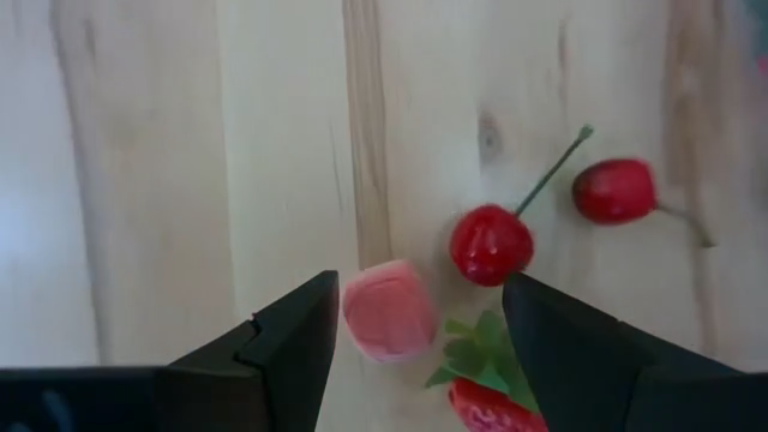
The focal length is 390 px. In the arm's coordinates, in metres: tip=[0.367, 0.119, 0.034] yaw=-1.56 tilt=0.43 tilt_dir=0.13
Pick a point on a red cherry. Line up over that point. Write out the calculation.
Red cherry: pixel (492, 240)
Spot straight below the gripper: (422, 285)
Offset right in the image ≈ 0.021 m
Offset up in the image ≈ 0.014 m
Image right, in the arm's axes = (cos(yaw), sin(yaw)) = (cos(-1.56), sin(-1.56)) = (0.011, -1.000)
Image up, in the arm's axes = (-sin(yaw), cos(yaw)) = (1.000, 0.011)
Move = offset right × image right + offset up × image up = 0.021 × (0.011, -1.000) + 0.014 × (1.000, 0.011) = (0.014, -0.021) m
Target = tip + move = (0.367, 0.119) + (0.014, -0.021) = (0.381, 0.098) m
Distance to move = √(0.014² + (-0.021)²) = 0.025 m
Already lined up (within 0.02 m)? 0.025 ≥ 0.02, so no
